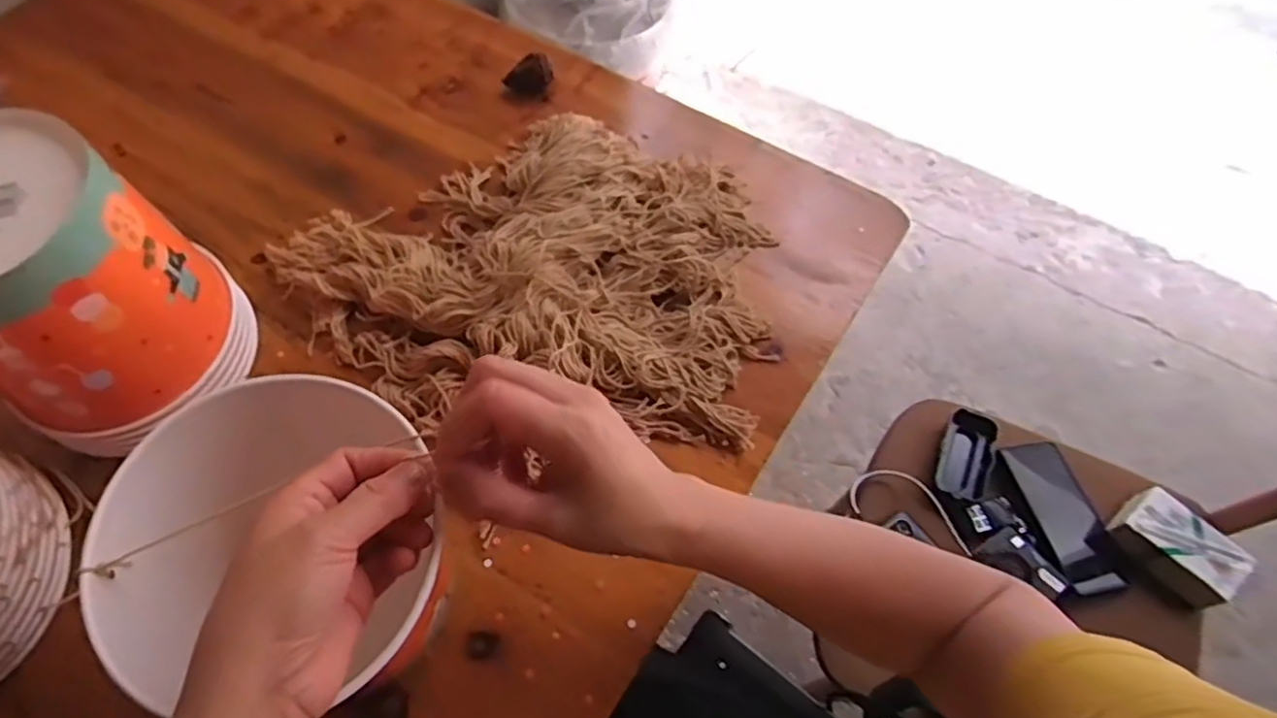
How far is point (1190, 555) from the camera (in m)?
0.697
